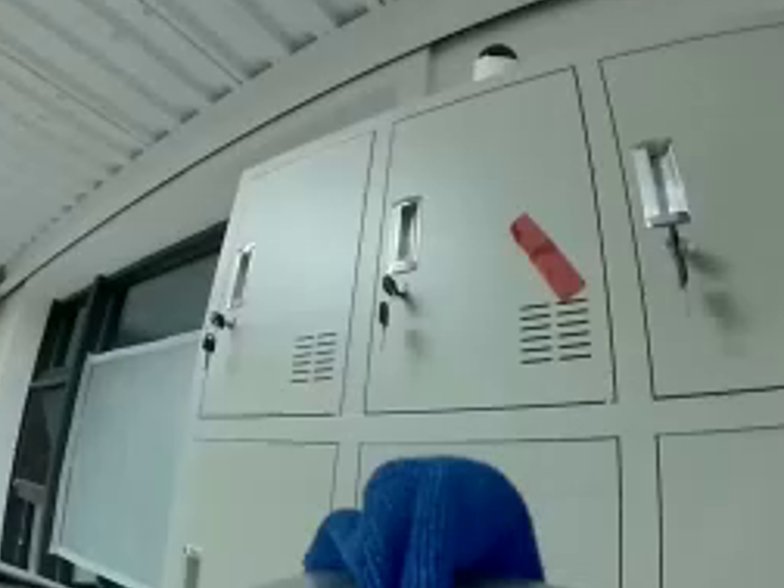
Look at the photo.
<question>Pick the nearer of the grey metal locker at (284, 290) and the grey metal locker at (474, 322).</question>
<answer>Closer: the grey metal locker at (474, 322)</answer>
